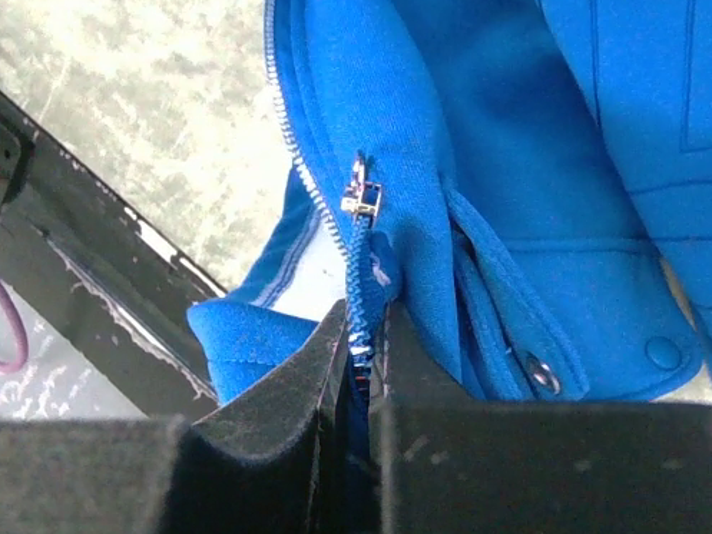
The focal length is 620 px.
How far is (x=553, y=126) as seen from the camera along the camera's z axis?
230 mm

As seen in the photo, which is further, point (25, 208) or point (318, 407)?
point (25, 208)

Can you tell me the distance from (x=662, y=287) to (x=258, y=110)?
23.6 centimetres

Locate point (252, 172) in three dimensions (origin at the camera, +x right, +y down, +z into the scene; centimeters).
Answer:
(-6.0, -5.6, 37.1)

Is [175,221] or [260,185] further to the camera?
[175,221]

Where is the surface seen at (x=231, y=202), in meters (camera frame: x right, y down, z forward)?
(-0.075, -0.039, 0.382)

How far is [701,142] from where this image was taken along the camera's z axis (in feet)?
0.654

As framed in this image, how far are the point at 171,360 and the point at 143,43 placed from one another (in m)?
0.203

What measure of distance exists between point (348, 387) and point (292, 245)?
0.898 feet

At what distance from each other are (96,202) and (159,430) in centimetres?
42.9

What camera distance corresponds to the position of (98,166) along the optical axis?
1.381ft

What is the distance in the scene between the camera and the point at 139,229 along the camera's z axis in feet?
1.367

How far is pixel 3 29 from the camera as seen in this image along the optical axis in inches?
16.95

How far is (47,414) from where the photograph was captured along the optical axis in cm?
49.1

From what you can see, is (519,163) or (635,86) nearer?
(635,86)

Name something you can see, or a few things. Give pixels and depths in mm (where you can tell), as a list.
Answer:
- small metal slider (360, 196): 136 mm
- round snap (539, 375)

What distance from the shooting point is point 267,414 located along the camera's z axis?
0.264 ft

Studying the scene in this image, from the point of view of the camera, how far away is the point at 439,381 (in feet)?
0.300
